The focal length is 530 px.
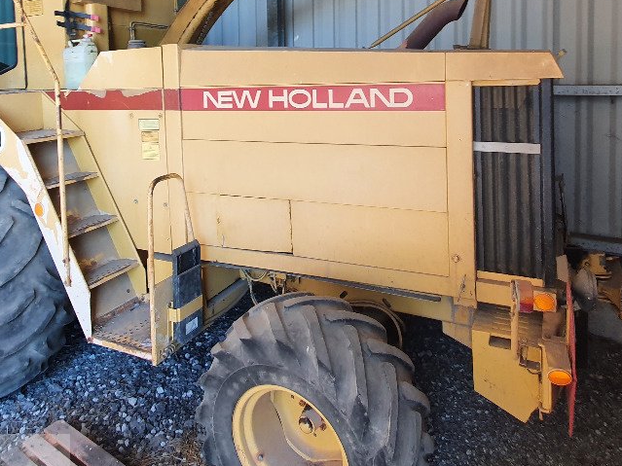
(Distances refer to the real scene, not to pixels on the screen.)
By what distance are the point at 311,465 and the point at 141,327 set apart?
1.15 meters

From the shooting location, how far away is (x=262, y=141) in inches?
102

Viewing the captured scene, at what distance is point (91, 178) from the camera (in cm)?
323

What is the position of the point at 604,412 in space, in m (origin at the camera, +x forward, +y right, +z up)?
(3.05, 1.78, -1.09)

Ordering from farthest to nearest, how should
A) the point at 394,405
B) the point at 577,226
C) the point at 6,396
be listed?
the point at 577,226, the point at 6,396, the point at 394,405

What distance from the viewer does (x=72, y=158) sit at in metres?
3.22

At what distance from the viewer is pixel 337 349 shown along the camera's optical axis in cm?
208

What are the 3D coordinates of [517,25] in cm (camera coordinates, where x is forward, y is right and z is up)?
(458, 194, 195)

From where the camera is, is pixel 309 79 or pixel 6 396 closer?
pixel 309 79

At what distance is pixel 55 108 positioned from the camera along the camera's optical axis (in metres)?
3.14

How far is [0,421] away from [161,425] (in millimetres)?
990

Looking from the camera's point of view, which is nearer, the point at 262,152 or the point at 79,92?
the point at 262,152

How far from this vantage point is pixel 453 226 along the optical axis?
7.17ft

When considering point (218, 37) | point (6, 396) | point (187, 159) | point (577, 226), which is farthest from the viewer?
point (218, 37)

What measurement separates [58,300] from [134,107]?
1192mm

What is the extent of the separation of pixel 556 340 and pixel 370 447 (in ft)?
2.67

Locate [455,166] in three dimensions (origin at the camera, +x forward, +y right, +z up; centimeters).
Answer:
(213, 61, 28)

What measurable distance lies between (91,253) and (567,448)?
2.87 metres

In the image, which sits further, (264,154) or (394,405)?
(264,154)

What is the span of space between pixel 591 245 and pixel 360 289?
3.12 metres

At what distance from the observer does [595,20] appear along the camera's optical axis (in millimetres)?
4171

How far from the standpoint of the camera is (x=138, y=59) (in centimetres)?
286

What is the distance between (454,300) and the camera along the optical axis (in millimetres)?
2247
